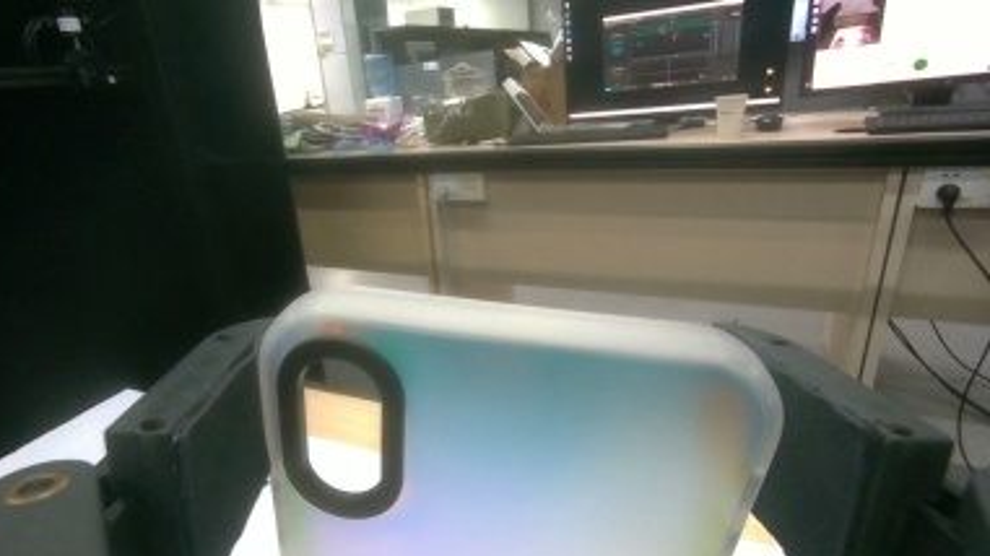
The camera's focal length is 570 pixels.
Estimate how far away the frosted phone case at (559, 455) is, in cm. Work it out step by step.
True size ~ 7.2 cm
Edges: (271, 455), (770, 455)
Apparent size = 770 - 271 = 499 px
Distance from the camera = focal length * true size / apparent size = 570 * 7.2 / 499 = 8.2 cm
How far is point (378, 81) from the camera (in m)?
2.430
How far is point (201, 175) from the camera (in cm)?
147.2
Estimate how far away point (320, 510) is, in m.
0.089
